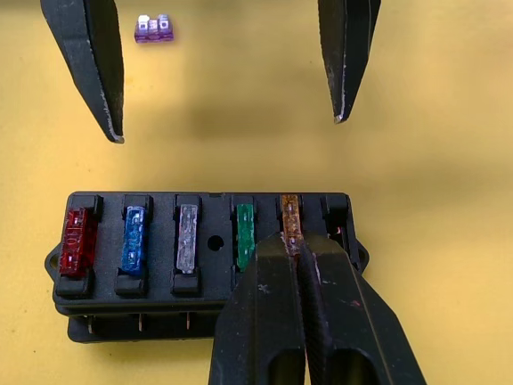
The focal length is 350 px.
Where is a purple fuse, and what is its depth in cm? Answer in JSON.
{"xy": [150, 30], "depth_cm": 16.3}
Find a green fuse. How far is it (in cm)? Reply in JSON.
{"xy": [246, 225], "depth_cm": 10.3}
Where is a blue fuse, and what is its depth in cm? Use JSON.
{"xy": [134, 222], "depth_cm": 9.9}
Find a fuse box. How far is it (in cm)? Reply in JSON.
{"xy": [145, 266], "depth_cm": 9.8}
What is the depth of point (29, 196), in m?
0.130
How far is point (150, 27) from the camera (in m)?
0.164
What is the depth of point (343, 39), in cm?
10.5
